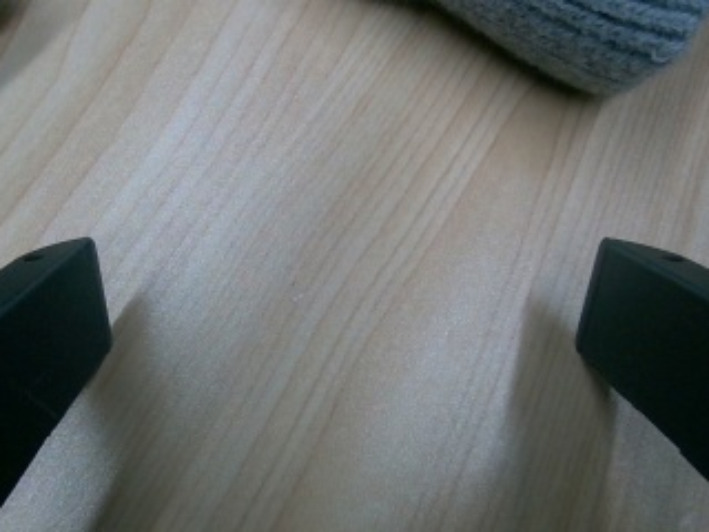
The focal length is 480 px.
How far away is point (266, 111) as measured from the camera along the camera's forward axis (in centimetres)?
11.5

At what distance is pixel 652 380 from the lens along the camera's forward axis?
0.076 m

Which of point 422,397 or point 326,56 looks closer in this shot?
point 422,397

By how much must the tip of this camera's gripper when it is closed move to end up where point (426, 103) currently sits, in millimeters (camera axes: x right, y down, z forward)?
(18, -42, 8)

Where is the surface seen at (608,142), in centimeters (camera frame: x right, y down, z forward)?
(6.0, -2.9, 12.1)

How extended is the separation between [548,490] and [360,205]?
66 mm

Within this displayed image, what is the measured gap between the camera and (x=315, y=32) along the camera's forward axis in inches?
4.99

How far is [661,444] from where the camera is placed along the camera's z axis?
9.5 cm

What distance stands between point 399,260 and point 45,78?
0.099 metres

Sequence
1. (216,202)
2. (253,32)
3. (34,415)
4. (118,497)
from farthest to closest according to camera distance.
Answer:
(253,32) > (216,202) > (118,497) > (34,415)

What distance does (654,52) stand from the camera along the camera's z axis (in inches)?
4.23

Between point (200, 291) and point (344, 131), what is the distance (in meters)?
0.051

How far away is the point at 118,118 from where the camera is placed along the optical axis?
0.111m

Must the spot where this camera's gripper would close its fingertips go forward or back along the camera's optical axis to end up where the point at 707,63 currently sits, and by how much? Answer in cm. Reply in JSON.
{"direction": "forward", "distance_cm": 2.2}

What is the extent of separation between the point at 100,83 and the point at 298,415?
3.70 inches

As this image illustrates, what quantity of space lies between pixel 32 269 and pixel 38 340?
0.011 meters

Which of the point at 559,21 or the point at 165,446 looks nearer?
the point at 165,446

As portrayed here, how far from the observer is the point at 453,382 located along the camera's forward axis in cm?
9.5

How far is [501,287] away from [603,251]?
24 mm

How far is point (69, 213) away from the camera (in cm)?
10.0

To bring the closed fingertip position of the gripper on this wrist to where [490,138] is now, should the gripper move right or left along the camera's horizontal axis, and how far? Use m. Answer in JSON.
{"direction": "right", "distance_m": 0.033}

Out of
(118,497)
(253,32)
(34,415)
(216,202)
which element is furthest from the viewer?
(253,32)

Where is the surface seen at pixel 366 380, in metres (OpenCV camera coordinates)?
(0.002, 0.022, 0.093)

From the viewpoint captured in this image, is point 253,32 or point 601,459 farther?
point 253,32

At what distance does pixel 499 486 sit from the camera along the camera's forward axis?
0.291 ft

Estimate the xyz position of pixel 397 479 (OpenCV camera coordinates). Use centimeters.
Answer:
(0.8, 3.8, 8.7)

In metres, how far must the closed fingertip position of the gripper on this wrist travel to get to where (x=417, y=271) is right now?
0.016
